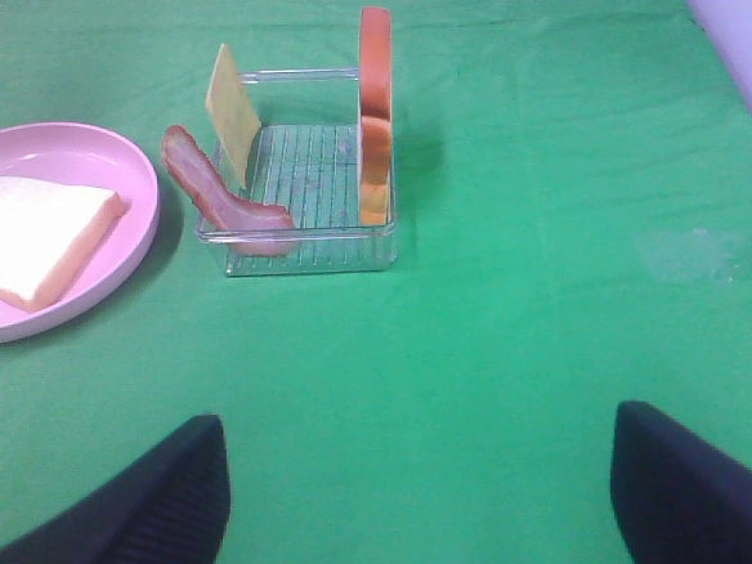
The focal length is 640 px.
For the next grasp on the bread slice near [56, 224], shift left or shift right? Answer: left
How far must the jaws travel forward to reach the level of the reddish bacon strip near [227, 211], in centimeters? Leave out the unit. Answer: 33.5
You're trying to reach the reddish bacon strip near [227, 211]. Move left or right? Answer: left
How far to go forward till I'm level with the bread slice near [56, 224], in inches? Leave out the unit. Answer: 13.5
